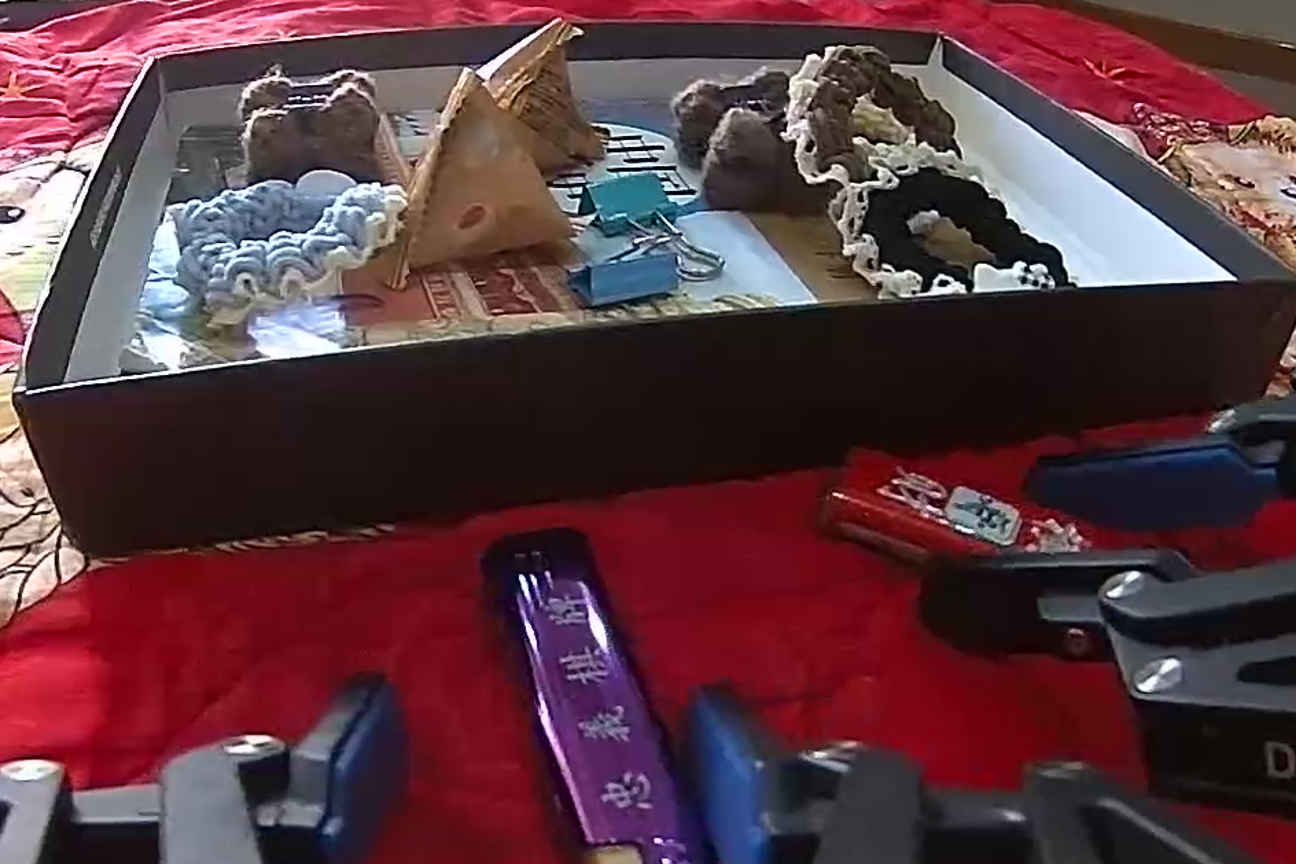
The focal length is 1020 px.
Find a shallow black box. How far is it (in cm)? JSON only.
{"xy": [651, 438], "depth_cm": 20.3}
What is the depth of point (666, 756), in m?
0.15
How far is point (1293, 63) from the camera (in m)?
0.71
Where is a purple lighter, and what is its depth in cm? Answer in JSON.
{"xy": [610, 727], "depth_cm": 15.2}
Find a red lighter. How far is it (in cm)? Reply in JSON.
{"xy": [912, 517], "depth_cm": 19.4}
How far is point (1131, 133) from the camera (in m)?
0.41
